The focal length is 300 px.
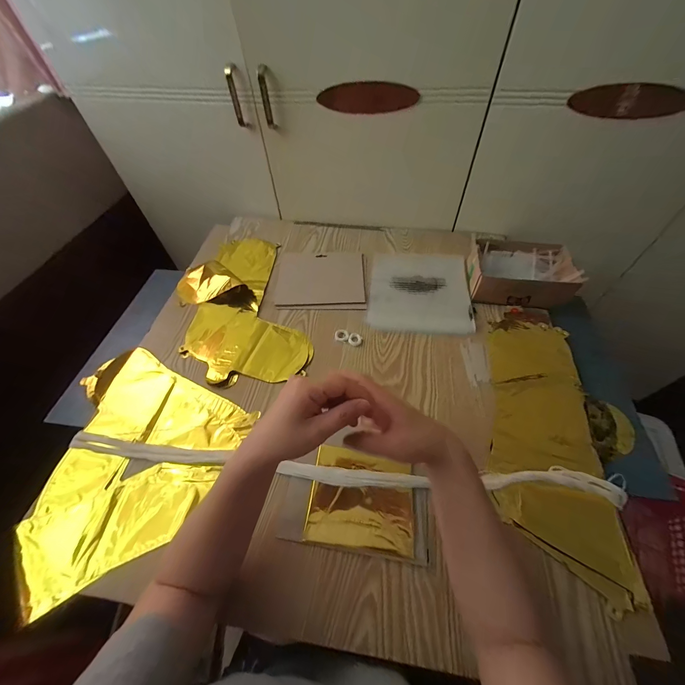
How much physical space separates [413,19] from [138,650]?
925mm

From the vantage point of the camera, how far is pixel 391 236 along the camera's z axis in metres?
0.779

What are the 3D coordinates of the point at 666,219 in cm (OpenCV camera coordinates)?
(74.9, -28.5, 69.0)

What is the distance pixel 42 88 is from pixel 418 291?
1118mm

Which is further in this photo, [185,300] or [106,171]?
[106,171]

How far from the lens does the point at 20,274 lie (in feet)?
2.591

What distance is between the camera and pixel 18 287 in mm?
795

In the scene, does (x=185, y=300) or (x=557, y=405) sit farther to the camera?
(x=185, y=300)

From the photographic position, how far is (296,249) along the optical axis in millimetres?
745

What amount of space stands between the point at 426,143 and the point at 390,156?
0.075 meters

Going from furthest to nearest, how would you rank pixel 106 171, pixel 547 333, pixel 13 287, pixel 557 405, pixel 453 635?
1. pixel 106 171
2. pixel 13 287
3. pixel 547 333
4. pixel 557 405
5. pixel 453 635

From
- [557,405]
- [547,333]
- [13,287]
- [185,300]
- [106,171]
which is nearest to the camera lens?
[557,405]

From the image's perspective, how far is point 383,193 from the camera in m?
0.700

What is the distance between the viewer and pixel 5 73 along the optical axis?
30.92 inches

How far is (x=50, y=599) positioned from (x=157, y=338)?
39.9 cm

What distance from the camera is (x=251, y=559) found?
379 millimetres

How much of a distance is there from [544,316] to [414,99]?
1.619 feet

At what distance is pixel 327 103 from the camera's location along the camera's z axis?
60.1 centimetres

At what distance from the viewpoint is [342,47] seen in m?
0.557

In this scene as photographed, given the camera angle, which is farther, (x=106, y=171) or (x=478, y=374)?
(x=106, y=171)

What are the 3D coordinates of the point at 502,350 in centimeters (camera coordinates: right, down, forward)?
(29.6, 1.4, 55.1)

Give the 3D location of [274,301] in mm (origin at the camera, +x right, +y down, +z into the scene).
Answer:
(-145, -88, 640)

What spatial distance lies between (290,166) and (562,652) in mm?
909
